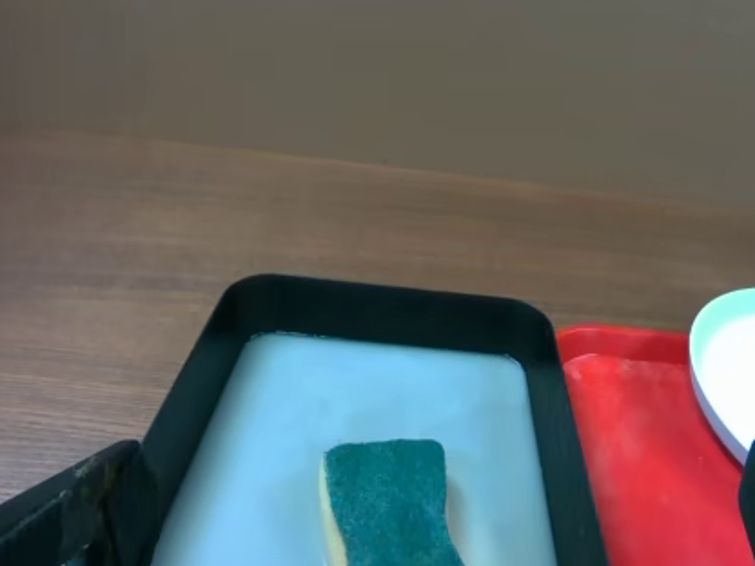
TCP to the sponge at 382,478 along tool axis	11.2cm
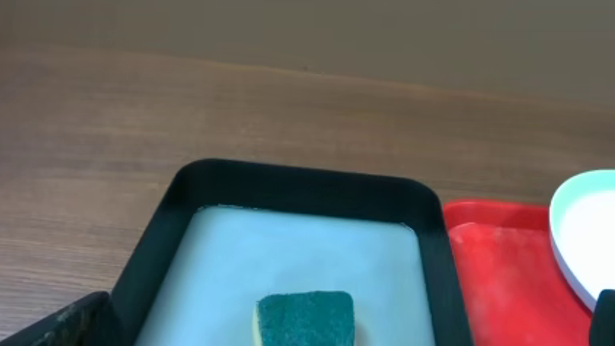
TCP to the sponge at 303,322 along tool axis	11.3cm
